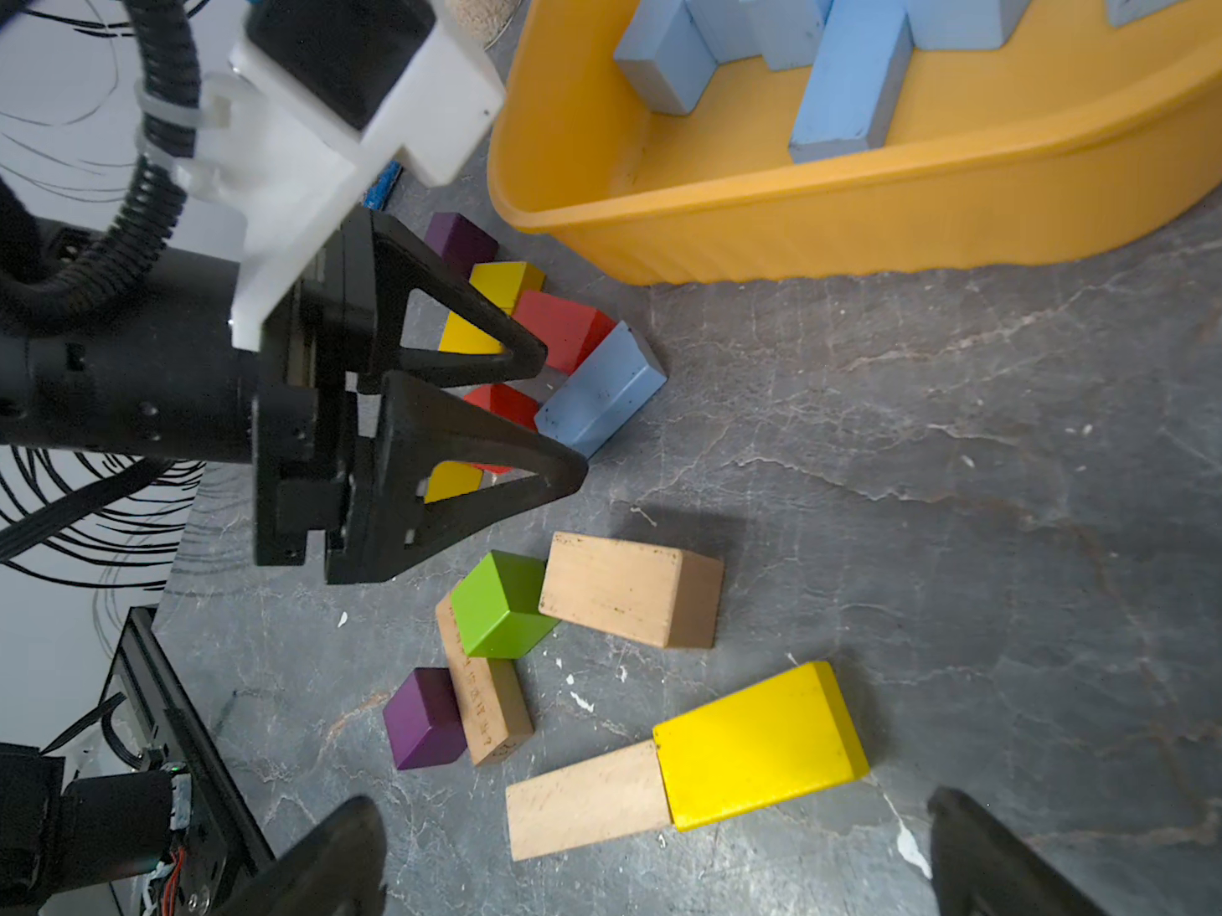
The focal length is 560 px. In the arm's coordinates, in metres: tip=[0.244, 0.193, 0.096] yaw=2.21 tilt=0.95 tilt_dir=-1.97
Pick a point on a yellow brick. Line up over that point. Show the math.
Yellow brick: pixel (756, 747)
Going straight down, the gripper lands at: (815, 774)
Offset right in the picture ~ -0.017 m
Offset up in the picture ~ 0.005 m
Picture right, in the arm's axes = (cos(yaw), sin(yaw)) = (cos(2.21), sin(2.21)) = (-0.597, 0.803)
Picture up, in the arm's axes = (-sin(yaw), cos(yaw)) = (-0.803, -0.597)
Move = offset right * picture right + offset up * picture up = -0.017 * (-0.597, 0.803) + 0.005 * (-0.803, -0.597) = (0.006, -0.017) m
Goal = tip + move = (0.244, 0.193) + (0.006, -0.017) = (0.250, 0.176) m
Length of the move = sqrt(0.006**2 + (-0.017)**2) = 0.018 m
Lined up to begin with (within 0.02 m)? 0.018 < 0.02, so yes
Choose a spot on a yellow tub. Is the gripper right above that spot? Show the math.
Yellow tub: pixel (869, 234)
Going straight down, the gripper lands at: (815, 774)
Offset right in the picture ~ 0.035 m
Offset up in the picture ~ 0.131 m
Picture right, in the arm's axes = (cos(yaw), sin(yaw)) = (cos(2.21), sin(2.21)) = (-0.597, 0.803)
Picture up, in the arm's axes = (-sin(yaw), cos(yaw)) = (-0.803, -0.597)
Move = offset right * picture right + offset up * picture up = 0.035 * (-0.597, 0.803) + 0.131 * (-0.803, -0.597) = (-0.126, -0.050) m
Goal = tip + move = (0.244, 0.193) + (-0.126, -0.050) = (0.118, 0.143) m
Length of the move = sqrt((-0.126)**2 + (-0.050)**2) = 0.136 m
Lined up (within 0.02 m)? 0.136 >= 0.02, so no
